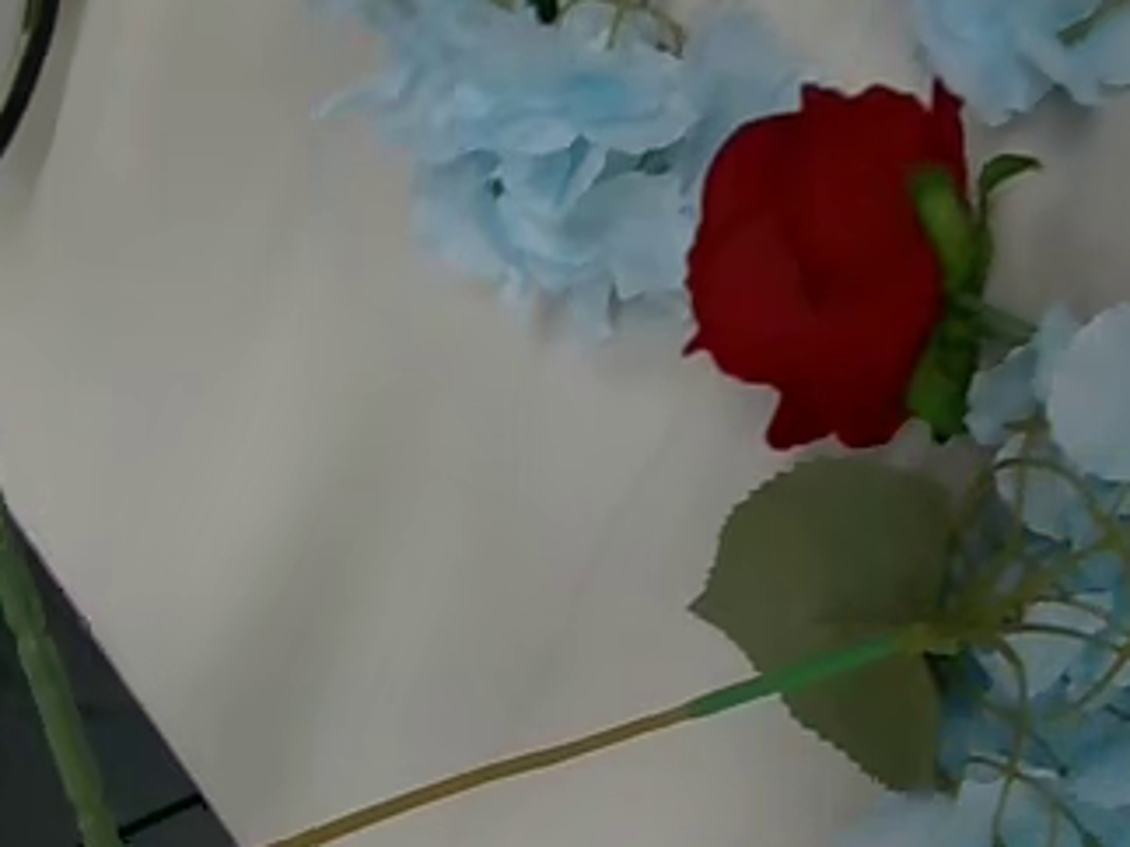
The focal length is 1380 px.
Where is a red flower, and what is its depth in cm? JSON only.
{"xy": [813, 253], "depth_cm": 29.8}
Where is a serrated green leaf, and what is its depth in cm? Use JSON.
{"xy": [809, 558], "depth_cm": 33.0}
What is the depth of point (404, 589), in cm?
49.4
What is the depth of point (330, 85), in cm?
52.5
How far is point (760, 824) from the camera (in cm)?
39.4
